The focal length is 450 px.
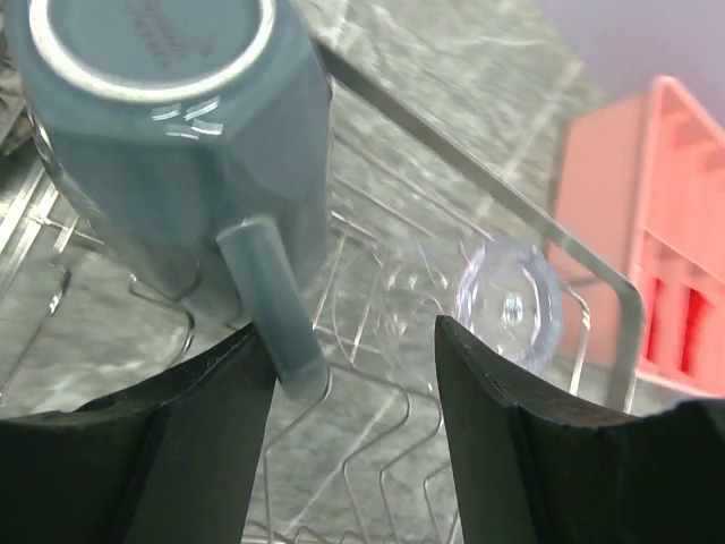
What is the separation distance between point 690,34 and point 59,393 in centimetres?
50.9

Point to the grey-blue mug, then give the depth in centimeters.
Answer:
(170, 136), 8.6 centimeters

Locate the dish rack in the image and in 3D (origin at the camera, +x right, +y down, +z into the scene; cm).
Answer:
(486, 228), at (9.1, -3.3, 35.1)

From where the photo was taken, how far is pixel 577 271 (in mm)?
352

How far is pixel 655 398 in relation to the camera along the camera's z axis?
50.0 centimetres

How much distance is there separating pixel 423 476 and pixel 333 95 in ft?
0.864

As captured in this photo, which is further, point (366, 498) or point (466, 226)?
point (466, 226)

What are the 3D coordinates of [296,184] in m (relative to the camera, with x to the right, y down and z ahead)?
(-0.019, -0.022, 0.116)

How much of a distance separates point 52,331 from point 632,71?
49.9 cm

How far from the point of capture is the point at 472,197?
0.343 m

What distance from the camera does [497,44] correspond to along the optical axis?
1.189 feet

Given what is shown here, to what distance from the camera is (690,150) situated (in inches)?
16.32

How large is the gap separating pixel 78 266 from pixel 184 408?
0.166 metres

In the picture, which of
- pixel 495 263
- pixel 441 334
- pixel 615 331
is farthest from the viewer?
pixel 615 331

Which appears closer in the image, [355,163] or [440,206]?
[355,163]

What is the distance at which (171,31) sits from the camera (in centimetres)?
9.1

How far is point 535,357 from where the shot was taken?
0.660 ft

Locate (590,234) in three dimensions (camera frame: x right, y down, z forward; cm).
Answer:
(17.3, -2.8, 35.0)

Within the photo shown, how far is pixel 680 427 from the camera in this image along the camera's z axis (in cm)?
3.5
